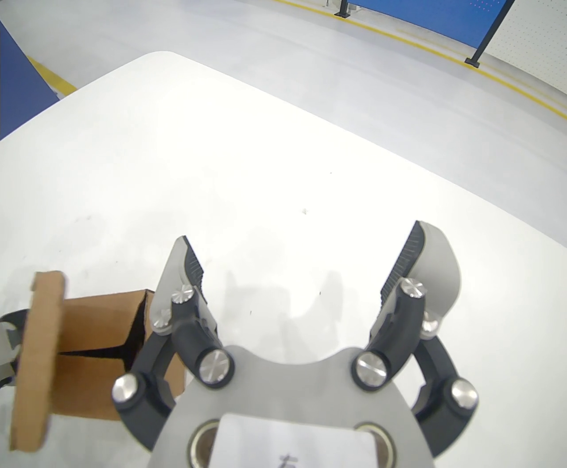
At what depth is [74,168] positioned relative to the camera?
0.963 feet

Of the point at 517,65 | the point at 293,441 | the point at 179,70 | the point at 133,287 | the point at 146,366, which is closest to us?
the point at 293,441

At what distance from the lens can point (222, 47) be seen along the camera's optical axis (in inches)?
72.52

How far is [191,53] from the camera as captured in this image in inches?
70.20

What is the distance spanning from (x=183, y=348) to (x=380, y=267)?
9.59 inches

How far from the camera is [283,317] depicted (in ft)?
0.73

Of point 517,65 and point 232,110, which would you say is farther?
point 517,65

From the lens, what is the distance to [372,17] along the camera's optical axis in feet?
7.57

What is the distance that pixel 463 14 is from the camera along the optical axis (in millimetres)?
1789

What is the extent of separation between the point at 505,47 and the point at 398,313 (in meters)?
3.02

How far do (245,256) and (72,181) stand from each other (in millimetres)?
283

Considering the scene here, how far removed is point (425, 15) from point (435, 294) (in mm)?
3093

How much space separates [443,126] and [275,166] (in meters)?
1.69

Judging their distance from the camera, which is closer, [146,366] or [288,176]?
[146,366]

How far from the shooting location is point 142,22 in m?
2.08

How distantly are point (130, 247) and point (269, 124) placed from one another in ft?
0.93

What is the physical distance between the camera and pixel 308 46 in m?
1.92

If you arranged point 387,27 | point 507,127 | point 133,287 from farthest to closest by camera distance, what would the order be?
1. point 387,27
2. point 507,127
3. point 133,287

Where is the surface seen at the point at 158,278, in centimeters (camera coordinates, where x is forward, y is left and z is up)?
(23.1, 14.8, -6.5)

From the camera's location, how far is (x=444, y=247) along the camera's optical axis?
0.08 meters

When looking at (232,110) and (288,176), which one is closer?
(288,176)

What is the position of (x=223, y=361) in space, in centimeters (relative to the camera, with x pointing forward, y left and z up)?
(5.5, 1.8, -3.8)

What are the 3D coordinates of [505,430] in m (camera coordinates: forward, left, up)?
(0.182, -0.215, -0.213)
